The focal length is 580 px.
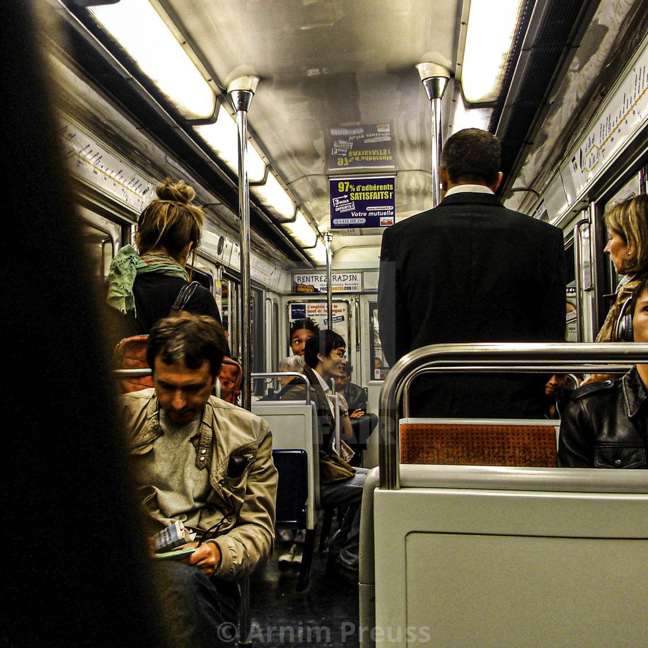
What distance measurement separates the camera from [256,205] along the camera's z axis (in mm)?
6223

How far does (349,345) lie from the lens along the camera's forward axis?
8578 millimetres

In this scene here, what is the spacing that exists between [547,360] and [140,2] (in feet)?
9.28

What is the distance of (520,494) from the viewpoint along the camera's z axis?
951 millimetres

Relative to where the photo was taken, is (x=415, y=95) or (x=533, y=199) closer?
(x=415, y=95)

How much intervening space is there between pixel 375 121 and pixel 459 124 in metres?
0.73

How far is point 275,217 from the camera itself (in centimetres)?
674

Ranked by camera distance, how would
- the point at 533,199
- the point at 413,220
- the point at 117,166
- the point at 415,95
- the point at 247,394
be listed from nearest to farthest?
the point at 413,220 → the point at 247,394 → the point at 117,166 → the point at 415,95 → the point at 533,199

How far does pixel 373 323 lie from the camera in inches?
340

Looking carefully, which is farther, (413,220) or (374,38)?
(374,38)

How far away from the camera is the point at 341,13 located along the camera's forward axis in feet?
10.9

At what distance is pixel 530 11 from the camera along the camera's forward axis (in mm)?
2904

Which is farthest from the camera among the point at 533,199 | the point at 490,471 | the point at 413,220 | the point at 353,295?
the point at 353,295

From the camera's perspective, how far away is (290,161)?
18.3 ft

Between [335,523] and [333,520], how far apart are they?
13 centimetres

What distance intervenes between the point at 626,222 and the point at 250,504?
1635mm

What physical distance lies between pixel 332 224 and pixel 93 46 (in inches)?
105

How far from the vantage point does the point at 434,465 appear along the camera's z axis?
3.50 feet

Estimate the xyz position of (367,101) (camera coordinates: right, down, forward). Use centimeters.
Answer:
(35, -176, 457)

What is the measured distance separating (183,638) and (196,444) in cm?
132

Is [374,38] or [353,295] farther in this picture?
[353,295]

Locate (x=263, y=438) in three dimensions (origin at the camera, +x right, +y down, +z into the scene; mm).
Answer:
(-175, 331, 1674)

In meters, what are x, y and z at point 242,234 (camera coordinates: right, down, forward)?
(-0.35, -0.38, 2.46)
